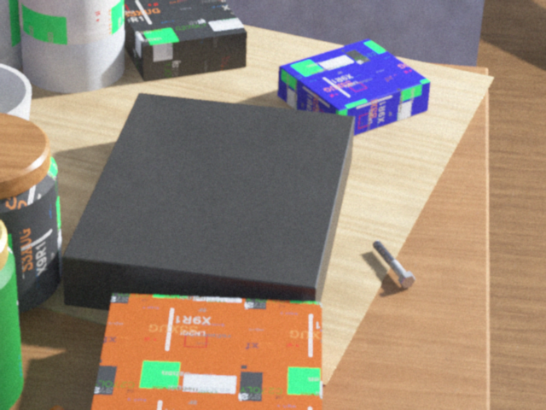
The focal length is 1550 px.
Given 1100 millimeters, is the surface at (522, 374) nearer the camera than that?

No

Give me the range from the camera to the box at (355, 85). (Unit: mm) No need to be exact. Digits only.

1102

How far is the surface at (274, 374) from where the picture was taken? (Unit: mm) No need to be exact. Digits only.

834

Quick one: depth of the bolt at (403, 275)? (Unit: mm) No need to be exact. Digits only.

945

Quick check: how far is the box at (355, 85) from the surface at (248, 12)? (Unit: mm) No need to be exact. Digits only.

503

